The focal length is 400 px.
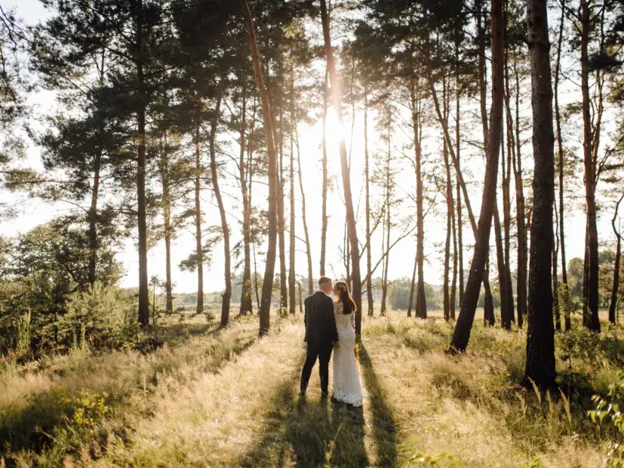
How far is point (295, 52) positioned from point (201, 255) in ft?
45.6

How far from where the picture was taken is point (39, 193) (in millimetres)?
18098

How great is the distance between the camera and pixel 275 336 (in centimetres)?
1244

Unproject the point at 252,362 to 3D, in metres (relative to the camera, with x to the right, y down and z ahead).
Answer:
(-1.25, 2.69, 8.33)

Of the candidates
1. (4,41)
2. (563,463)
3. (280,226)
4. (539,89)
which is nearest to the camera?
(563,463)

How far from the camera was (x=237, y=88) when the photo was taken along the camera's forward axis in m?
18.5

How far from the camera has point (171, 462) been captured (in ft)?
13.3

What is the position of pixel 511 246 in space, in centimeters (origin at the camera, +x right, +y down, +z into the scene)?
(1108, 70, 2240)

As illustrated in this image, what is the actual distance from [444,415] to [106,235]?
53.2ft

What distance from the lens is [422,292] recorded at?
22.3 metres

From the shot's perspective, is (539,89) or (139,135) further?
(139,135)

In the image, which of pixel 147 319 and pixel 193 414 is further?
pixel 147 319

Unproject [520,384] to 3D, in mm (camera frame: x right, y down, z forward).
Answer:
(3439, 2490, 6649)

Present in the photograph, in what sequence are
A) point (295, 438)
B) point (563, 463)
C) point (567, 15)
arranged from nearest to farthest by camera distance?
point (563, 463)
point (295, 438)
point (567, 15)

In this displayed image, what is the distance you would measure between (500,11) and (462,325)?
24.3ft

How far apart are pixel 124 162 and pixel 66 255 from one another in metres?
4.36

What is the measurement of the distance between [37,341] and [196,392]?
742cm

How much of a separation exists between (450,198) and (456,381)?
49.6 feet

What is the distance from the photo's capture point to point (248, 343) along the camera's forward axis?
11.2 m

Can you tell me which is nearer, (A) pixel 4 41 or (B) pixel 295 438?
(B) pixel 295 438

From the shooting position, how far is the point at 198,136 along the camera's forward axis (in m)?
18.5

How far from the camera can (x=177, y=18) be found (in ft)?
42.0

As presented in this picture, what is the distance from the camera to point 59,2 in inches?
524
